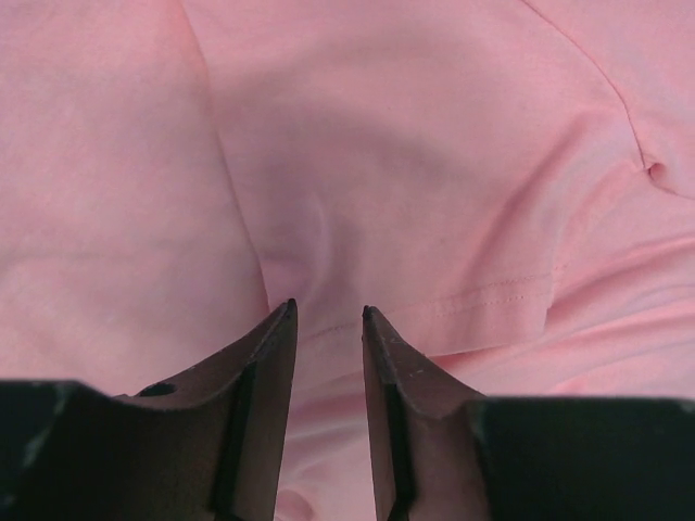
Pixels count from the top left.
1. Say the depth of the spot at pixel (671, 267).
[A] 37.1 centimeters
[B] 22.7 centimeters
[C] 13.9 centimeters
B
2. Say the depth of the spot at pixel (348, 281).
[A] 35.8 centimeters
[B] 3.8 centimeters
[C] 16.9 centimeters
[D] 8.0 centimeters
C
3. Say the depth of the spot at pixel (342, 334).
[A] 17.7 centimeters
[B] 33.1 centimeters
A
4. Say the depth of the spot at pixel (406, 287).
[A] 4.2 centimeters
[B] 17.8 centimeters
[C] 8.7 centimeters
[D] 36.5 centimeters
B
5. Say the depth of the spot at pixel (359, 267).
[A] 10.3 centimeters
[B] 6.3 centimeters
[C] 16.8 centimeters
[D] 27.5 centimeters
C
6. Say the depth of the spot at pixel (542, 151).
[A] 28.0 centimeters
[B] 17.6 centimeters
B
